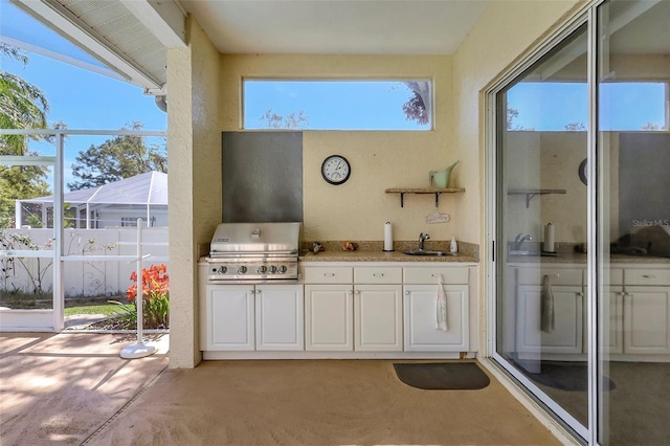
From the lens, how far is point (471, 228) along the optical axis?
2.86m

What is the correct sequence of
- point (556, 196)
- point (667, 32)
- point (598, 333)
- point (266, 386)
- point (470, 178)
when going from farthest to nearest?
point (470, 178) > point (266, 386) > point (556, 196) > point (598, 333) > point (667, 32)

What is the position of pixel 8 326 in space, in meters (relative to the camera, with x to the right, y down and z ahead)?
(-3.60, 1.14, 3.39)

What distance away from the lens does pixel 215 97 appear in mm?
3105

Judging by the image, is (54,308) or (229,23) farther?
(54,308)

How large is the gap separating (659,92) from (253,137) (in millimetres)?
3015

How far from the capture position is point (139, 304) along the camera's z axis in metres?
2.90

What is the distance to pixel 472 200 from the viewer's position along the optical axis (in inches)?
112

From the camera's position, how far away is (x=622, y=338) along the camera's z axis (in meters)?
1.46

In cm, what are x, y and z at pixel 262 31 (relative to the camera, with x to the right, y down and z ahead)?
(-67, -175, 282)

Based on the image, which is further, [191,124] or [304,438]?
[191,124]

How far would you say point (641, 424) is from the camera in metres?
1.39

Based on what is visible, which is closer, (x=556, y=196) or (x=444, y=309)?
(x=556, y=196)

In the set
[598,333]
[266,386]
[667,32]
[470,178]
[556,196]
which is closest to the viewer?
[667,32]

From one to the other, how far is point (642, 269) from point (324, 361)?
226 cm

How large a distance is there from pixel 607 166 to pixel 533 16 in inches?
42.9

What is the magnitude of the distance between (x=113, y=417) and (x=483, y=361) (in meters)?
2.78

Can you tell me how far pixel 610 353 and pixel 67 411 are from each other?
3206mm

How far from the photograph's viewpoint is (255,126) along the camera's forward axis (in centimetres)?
332

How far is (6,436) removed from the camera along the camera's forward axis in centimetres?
179

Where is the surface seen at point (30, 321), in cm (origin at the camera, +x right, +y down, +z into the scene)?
(-337, 110, 341)

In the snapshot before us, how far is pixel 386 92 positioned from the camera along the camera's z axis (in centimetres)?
333

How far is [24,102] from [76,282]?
7.88 ft
